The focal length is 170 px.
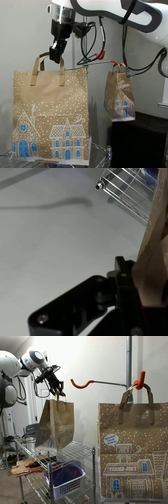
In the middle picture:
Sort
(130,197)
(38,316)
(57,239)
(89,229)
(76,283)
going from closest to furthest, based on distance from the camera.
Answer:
(38,316), (76,283), (57,239), (89,229), (130,197)

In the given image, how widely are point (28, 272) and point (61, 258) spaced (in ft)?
0.35

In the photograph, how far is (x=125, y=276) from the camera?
0.412 feet

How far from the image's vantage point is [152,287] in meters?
0.10

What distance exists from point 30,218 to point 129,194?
1.862ft

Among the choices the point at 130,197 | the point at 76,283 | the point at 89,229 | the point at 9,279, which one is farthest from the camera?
the point at 130,197

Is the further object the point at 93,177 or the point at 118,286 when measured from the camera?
the point at 93,177

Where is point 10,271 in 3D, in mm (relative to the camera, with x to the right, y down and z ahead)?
(-187, 49, 453)

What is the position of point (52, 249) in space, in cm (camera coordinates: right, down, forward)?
(-9.7, -0.9, 53.9)

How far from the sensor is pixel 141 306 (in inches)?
3.43

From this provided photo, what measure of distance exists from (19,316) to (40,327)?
35.9cm

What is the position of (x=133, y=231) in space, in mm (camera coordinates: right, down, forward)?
(219, -92, 750)

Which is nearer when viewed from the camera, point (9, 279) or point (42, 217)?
point (9, 279)

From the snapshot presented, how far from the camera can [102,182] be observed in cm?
57.3

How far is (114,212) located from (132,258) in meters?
0.26

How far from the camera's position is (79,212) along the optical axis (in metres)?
0.69

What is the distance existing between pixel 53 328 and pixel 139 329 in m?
0.04

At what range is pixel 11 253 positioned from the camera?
48.2cm

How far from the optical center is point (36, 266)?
48.5cm

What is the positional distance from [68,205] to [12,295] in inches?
16.07

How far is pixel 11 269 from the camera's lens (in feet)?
1.50

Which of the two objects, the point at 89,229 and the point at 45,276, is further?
the point at 89,229

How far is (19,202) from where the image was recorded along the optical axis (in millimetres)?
604
